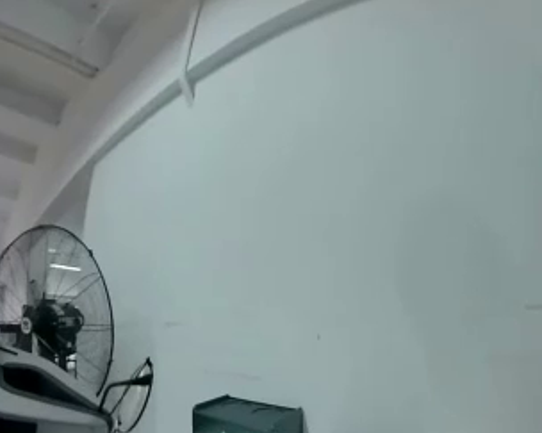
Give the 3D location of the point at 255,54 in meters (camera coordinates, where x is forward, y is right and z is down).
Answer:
(1.140, -0.059, -0.698)

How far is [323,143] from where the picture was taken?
0.791 m

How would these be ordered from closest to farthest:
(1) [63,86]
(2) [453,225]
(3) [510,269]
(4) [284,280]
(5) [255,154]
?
(3) [510,269], (2) [453,225], (4) [284,280], (5) [255,154], (1) [63,86]

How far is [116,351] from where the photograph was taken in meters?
1.061

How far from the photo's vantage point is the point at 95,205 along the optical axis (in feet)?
5.395

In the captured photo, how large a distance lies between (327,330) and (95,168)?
2033mm

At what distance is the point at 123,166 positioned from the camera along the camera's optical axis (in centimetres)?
152.8

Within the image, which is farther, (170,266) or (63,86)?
(63,86)

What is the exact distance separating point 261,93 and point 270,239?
1.911 feet

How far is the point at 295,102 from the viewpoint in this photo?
91.0 centimetres

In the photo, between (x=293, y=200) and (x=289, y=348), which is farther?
(x=293, y=200)

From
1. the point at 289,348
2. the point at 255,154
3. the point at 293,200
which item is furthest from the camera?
the point at 255,154

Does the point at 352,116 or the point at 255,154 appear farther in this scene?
the point at 255,154

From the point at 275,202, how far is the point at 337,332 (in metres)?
0.412

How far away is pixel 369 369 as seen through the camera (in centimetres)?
50.7

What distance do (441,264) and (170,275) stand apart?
0.890 metres

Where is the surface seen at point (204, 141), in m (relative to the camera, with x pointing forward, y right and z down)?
(1.116, -0.268, -0.313)

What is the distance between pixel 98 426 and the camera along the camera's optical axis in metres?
0.122

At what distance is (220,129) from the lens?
42.62 inches

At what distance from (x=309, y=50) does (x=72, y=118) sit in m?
2.984

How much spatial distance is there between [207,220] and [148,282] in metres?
0.399

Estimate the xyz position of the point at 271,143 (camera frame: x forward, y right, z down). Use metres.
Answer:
(0.900, 0.003, -0.238)

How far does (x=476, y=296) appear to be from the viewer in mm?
456
